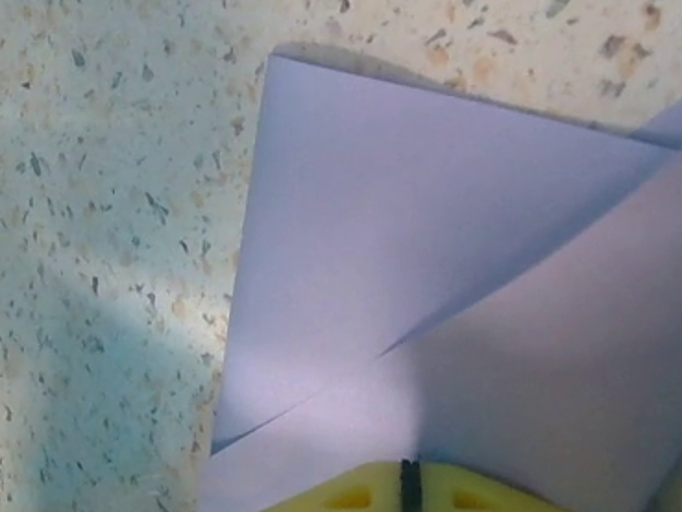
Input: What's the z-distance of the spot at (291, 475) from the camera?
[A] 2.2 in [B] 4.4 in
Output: B
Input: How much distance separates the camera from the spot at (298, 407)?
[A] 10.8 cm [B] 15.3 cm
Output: A
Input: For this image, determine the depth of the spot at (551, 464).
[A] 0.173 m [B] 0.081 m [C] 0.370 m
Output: B
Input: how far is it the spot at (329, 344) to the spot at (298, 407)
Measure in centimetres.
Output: 1.2 cm
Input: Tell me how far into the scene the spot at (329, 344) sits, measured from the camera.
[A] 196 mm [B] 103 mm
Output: B
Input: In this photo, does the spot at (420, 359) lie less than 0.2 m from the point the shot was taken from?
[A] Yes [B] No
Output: A
